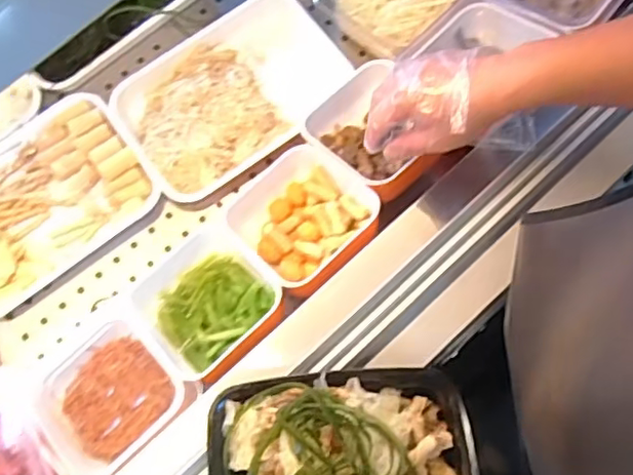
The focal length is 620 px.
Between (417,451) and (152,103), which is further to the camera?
(152,103)

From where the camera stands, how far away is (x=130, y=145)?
81.0cm

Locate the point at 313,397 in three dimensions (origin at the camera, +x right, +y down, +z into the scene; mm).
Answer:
(-4, 129, 496)

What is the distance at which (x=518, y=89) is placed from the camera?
0.55m

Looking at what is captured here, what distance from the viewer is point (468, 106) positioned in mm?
557

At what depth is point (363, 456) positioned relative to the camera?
1.567 feet

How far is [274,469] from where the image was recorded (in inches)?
19.75

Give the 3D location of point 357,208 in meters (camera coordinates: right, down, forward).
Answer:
(0.048, -0.034, 0.756)

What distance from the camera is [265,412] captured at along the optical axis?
506mm

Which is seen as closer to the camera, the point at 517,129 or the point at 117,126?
the point at 517,129

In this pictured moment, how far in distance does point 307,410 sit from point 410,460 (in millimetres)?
88

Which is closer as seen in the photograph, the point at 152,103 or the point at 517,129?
the point at 517,129

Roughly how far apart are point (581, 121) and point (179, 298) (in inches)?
18.94

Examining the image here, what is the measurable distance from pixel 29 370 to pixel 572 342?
63.2 cm

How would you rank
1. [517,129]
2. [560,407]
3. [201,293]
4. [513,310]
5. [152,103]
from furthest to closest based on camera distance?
[152,103] → [201,293] → [517,129] → [513,310] → [560,407]

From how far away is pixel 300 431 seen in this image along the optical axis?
0.49 metres

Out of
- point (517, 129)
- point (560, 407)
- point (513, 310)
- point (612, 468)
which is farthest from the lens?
point (517, 129)

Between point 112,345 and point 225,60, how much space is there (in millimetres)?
430

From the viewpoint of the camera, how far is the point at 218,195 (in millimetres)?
834

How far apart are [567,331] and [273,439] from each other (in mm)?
238

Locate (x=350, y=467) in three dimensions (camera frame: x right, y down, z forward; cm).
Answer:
(2.5, 17.7, 47.4)

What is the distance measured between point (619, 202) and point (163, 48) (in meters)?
0.70

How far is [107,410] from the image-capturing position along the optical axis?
0.72 metres
